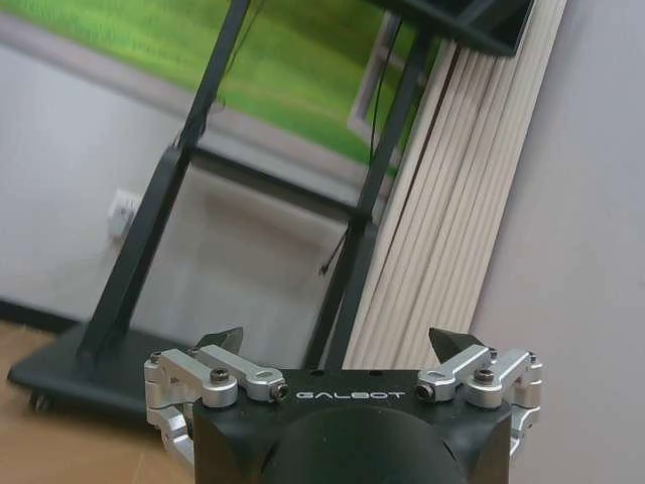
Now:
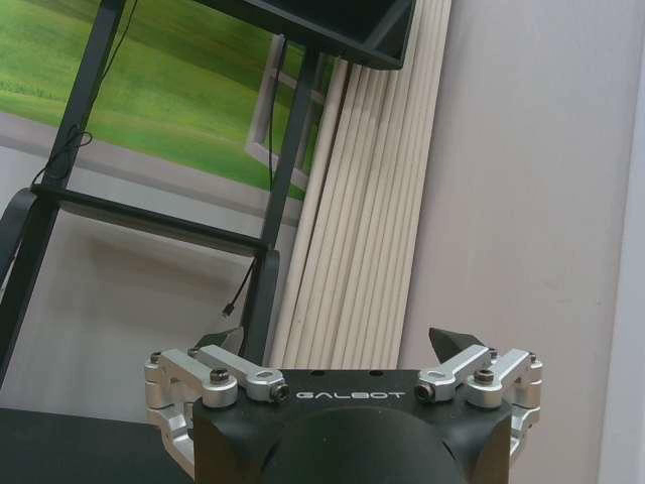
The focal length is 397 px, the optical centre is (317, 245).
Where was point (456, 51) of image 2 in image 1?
[567, 40]
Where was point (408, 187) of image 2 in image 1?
[499, 174]
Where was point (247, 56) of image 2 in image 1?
[358, 34]
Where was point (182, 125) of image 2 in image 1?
[294, 97]
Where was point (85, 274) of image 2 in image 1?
[201, 224]
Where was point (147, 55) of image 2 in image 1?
[270, 29]
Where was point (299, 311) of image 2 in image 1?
[385, 278]
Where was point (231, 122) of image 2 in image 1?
[337, 97]
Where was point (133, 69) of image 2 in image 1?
[256, 41]
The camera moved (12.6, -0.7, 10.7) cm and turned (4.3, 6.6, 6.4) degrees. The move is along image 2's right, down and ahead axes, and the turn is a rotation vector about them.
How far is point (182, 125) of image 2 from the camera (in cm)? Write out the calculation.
In image 1: (294, 97)
Lens distortion: small
Corrected for the turn = (294, 97) rotated by (-4.3, -6.6, -6.4) degrees = (234, 134)
Shift in x = 234 - 182 = 52 px
Pixels from centre = 234 - 317 = -83 px
Depth = (focal length * move right - pixels from centre * move ahead) / shift = (397 * 12.6 - (-83) * 10.7) / 52 = (5002.2 - (-888.1)) / 52 = 5890.3 / 52 = 113.3 cm
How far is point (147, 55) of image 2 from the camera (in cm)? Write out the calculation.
In image 1: (270, 29)
Lens distortion: small
Corrected for the turn = (270, 29) rotated by (-4.3, -6.6, -6.4) degrees = (203, 71)
Shift in x = 203 - 147 = 56 px
Pixels from centre = 203 - 317 = -114 px
Depth = (focal length * move right - pixels from centre * move ahead) / shift = (397 * 12.6 - (-114) * 10.7) / 56 = (5002.2 - (-1219.8)) / 56 = 6222 / 56 = 111.1 cm
